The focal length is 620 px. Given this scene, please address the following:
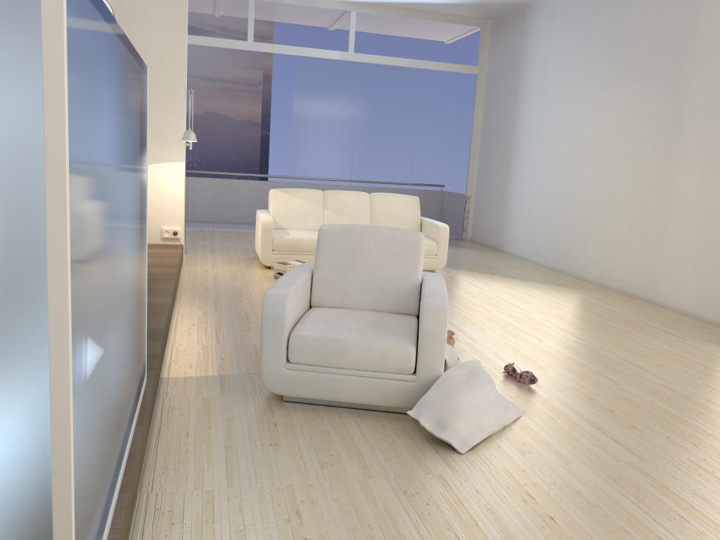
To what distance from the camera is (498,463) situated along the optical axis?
2.65m

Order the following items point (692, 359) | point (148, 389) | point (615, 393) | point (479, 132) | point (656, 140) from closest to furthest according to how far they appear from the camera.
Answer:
point (148, 389)
point (615, 393)
point (692, 359)
point (656, 140)
point (479, 132)

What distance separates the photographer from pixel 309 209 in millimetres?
7355

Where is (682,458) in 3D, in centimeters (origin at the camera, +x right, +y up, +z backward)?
(146, -85, -282)

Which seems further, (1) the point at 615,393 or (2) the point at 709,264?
(2) the point at 709,264

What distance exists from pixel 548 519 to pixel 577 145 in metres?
6.26

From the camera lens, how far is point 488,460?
2.67 meters

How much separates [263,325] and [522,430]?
1359 mm

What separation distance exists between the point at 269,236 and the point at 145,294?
4.02 m

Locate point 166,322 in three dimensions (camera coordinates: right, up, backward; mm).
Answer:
(-1205, -326, -3878)

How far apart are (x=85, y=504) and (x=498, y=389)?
8.47ft

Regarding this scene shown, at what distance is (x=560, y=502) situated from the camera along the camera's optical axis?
237 centimetres

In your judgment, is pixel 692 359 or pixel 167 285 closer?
pixel 692 359

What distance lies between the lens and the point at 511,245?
9.25m

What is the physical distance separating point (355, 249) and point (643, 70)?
15.2 ft

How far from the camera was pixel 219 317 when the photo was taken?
15.4 feet

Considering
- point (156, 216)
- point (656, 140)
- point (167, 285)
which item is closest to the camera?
point (167, 285)

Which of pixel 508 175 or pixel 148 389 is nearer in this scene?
pixel 148 389

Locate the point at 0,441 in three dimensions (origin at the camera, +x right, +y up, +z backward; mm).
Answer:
(-676, -323, -1173)

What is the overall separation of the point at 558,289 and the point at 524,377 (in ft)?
10.9

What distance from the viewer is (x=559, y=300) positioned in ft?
20.1

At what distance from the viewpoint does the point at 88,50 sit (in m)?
1.30

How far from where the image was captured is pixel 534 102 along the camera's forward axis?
8680 millimetres
